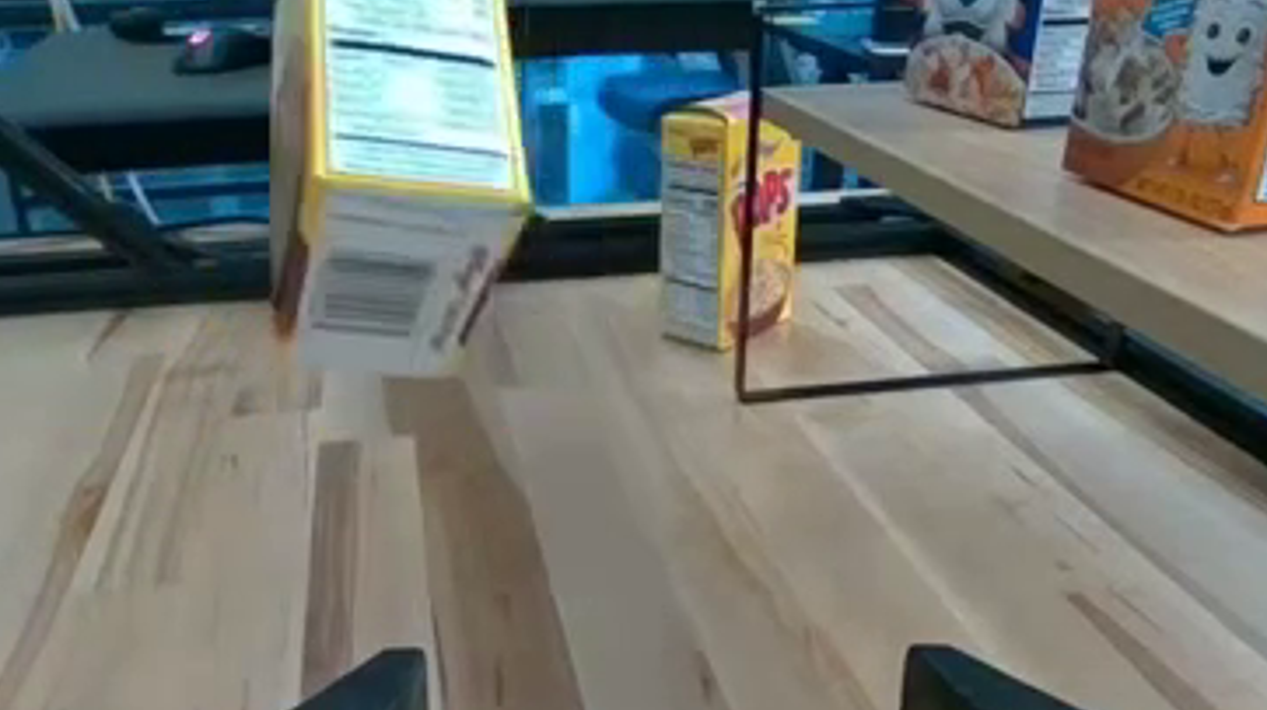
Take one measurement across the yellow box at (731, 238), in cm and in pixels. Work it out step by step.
Actual size ≈ 12.7 cm
Endpoints: (731, 96), (731, 341)
Apparent size = 341 − 96 = 245 px
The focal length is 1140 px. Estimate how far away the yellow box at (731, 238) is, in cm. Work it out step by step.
Depth = focal length × actual size ÷ apparent size = 1140 × 12.7 ÷ 245 = 59.1 cm
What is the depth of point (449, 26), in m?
0.232
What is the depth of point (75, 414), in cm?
55.9
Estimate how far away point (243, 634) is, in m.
0.391
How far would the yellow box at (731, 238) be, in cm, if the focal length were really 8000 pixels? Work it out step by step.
Depth = focal length × actual size ÷ apparent size = 8000 × 12.7 ÷ 245 = 414.7 cm
